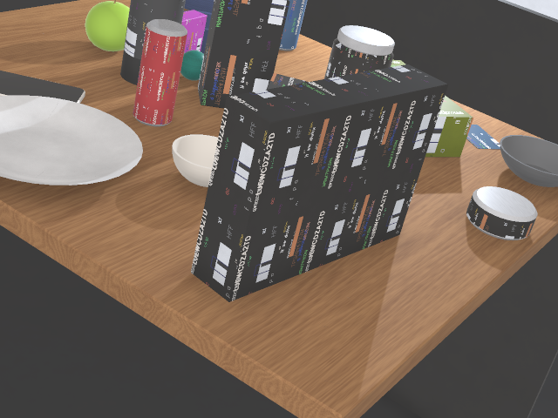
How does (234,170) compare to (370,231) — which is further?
(370,231)

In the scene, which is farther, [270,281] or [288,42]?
[288,42]

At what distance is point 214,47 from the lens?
1295 mm

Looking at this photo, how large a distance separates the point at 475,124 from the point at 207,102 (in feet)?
1.495

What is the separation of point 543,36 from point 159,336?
104.0cm

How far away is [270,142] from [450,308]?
30.1 centimetres

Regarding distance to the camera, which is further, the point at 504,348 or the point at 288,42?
the point at 504,348

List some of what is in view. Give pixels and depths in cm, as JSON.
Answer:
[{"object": "bowl", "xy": [532, 157], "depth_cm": 140.7}, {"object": "box", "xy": [312, 175], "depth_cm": 91.9}]

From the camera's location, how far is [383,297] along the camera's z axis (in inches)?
39.08

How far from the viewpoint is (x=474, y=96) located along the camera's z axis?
1746 mm

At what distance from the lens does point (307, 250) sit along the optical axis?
3.222 feet

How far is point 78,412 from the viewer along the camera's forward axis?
1819 millimetres

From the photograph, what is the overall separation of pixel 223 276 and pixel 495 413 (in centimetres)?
117.7

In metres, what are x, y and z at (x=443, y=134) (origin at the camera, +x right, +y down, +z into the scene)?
(0.237, -0.107, 1.338)

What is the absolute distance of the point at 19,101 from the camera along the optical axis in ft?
3.839

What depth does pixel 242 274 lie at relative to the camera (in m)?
0.915

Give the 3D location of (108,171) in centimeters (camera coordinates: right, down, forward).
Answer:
(-19.7, -4.3, 107.5)

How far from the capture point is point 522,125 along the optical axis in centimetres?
170.9
